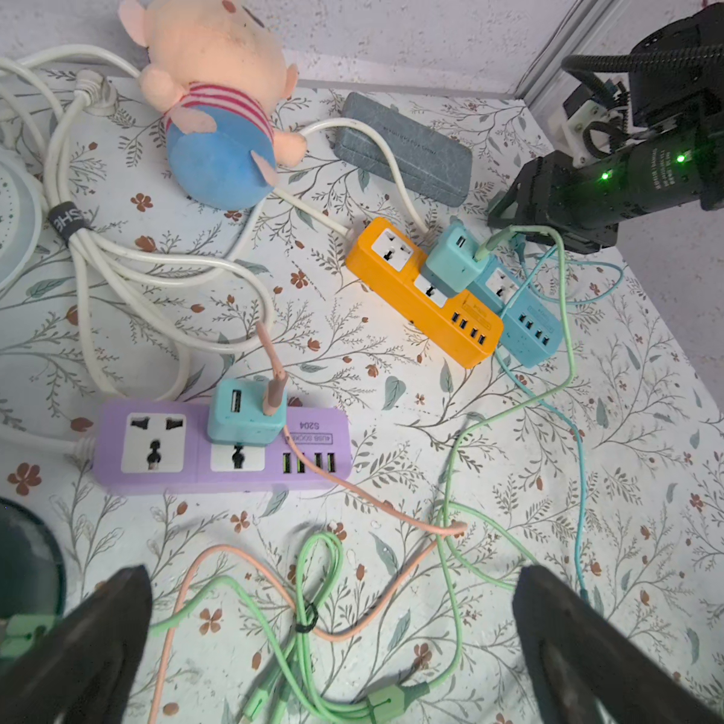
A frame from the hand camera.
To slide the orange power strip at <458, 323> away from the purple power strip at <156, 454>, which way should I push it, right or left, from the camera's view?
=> right
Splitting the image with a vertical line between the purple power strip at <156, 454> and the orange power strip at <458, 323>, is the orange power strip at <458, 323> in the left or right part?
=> right
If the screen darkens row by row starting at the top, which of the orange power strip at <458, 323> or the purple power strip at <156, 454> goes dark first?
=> the orange power strip
